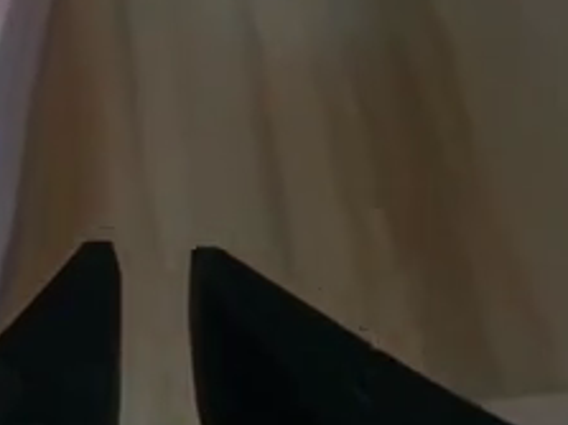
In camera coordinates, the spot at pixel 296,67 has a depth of 24 centimetres.
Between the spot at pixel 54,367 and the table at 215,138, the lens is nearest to the spot at pixel 54,367.
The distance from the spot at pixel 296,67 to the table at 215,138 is 3 centimetres.
